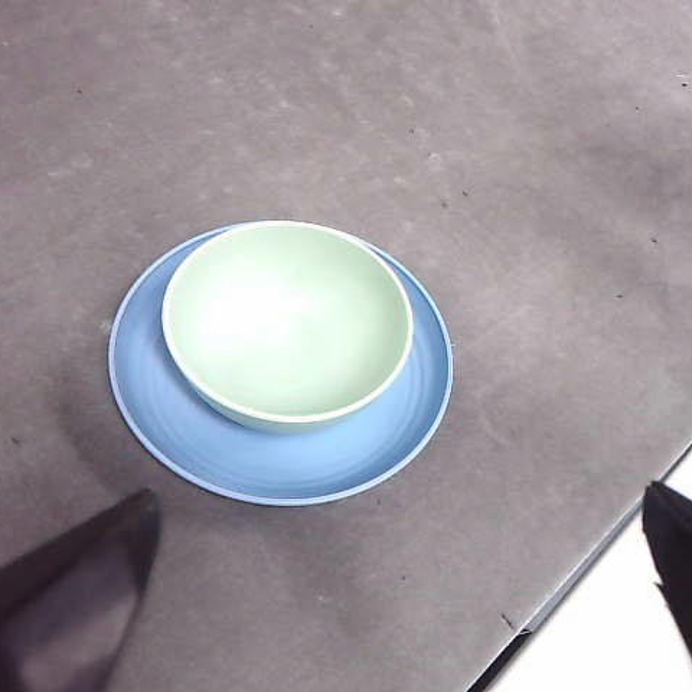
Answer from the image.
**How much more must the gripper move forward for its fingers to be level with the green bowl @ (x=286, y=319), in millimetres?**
About 299 millimetres.

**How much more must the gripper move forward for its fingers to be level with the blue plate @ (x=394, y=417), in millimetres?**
About 249 millimetres.

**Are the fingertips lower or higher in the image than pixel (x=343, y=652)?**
Higher.

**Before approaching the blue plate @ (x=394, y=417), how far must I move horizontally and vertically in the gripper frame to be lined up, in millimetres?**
7 millimetres left, 107 millimetres down.

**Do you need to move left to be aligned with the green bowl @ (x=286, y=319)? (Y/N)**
Y.

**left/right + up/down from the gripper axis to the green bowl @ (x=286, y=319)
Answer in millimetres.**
78 millimetres left, 61 millimetres down.

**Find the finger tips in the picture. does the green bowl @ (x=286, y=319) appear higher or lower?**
Higher.

